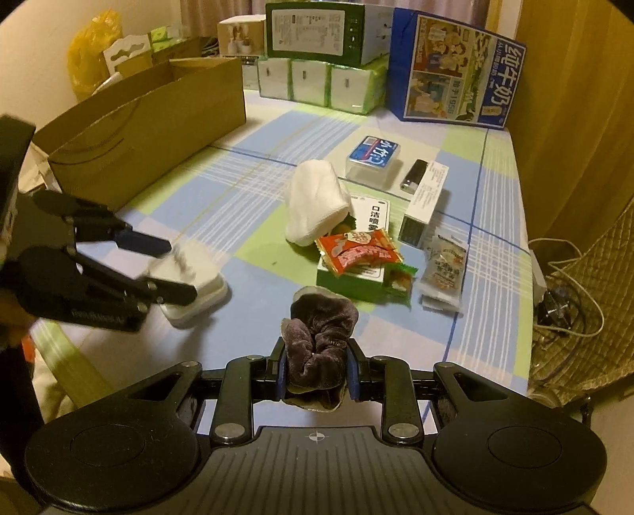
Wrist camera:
[request] the depth at the point at x=379, y=102? Round it. Don't use digits.
[reply] Fifty-two centimetres
[request] the depth at the point at x=498, y=103? Round it. Don't use digits.
[reply] Forty-seven centimetres
[request] the depth at the point at x=470, y=108? Round it. Don't use digits.
[reply] Forty-nine centimetres
[request] the depth at the point at x=478, y=185? Round it. Don't use digits.
[reply] Thirty-nine centimetres
[request] the depth at the point at x=126, y=90? Round it. Don't use digits.
[reply] Forty centimetres
